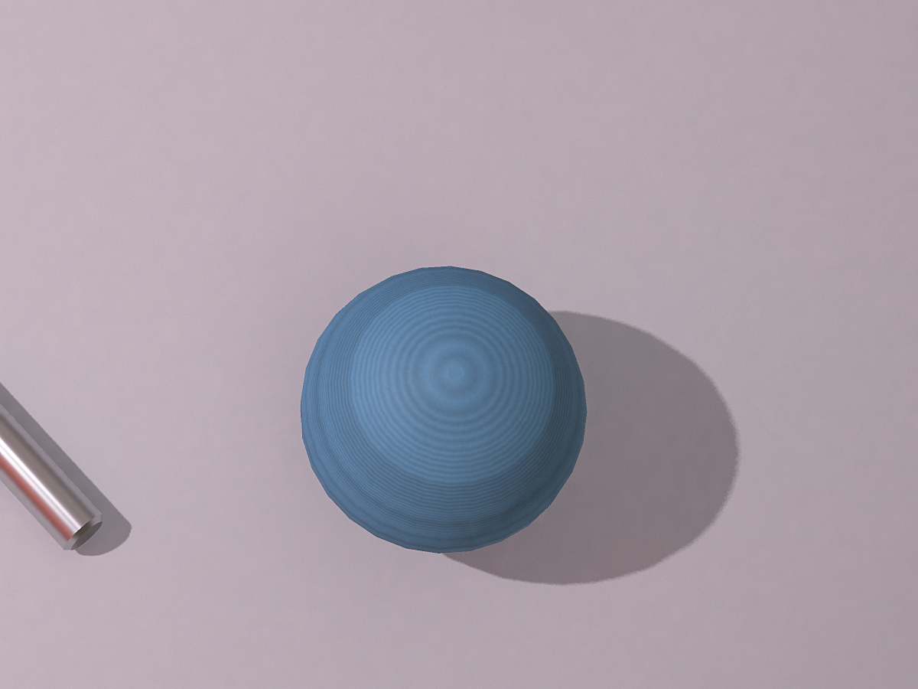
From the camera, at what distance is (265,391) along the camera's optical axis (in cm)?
49.0

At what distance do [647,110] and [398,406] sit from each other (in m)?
0.114

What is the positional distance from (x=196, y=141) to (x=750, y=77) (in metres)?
0.123

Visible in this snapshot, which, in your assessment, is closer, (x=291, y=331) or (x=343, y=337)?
(x=343, y=337)

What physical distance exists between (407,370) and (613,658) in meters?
0.086

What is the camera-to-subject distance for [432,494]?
44.0 cm

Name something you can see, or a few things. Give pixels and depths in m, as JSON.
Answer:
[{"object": "ball", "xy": [443, 409], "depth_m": 0.435}]

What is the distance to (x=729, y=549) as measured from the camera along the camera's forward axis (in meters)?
0.490

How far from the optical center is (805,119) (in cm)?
51.8

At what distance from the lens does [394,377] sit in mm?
437

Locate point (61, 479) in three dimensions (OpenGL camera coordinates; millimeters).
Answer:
(-80, -27, -472)

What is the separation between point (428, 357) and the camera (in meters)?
0.437

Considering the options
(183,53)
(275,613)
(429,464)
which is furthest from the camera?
(183,53)

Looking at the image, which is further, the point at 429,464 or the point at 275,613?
the point at 275,613

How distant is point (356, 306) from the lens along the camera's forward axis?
45.3 cm

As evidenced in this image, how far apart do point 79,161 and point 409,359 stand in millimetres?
104

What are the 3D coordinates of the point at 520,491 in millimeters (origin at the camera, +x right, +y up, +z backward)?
(12, -28, -444)

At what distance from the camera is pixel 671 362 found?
50.0 centimetres
